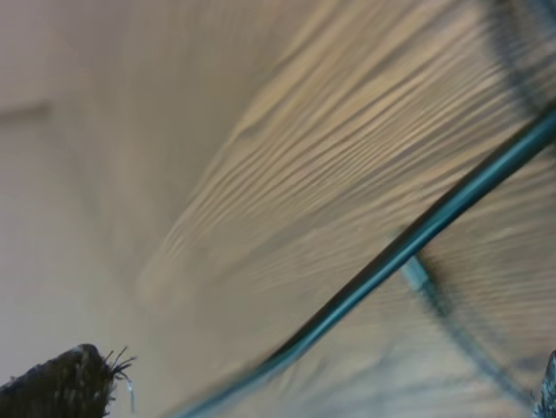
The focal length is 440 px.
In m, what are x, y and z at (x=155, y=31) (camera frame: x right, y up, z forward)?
(-0.090, 0.132, 0.337)

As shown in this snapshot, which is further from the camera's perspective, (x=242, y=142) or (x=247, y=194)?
(x=247, y=194)

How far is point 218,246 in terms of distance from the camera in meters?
0.390

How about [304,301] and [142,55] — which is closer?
[304,301]

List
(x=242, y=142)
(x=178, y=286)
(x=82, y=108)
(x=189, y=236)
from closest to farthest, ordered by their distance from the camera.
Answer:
(x=242, y=142) → (x=189, y=236) → (x=178, y=286) → (x=82, y=108)

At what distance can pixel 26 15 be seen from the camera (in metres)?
0.652

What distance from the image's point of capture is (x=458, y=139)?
15.0cm

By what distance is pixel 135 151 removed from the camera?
49.9cm

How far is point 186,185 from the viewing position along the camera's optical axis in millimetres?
402

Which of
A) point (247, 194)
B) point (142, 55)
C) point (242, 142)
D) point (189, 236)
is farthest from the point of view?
point (189, 236)

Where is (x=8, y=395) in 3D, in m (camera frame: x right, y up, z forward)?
(-0.042, -0.030, 0.075)

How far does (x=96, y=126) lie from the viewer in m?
0.612

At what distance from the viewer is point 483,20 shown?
12.7 cm

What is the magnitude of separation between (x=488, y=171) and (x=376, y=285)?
9.6 centimetres

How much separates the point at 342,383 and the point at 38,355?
0.739m

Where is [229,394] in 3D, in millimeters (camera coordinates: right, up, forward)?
(-59, -233, 559)

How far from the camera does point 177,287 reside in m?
0.572

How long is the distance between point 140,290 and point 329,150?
2.196 ft

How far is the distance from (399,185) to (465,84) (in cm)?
5.4

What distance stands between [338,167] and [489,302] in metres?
0.093

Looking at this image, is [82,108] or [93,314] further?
[93,314]

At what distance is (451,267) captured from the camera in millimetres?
173

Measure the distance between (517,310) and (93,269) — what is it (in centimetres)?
89.2
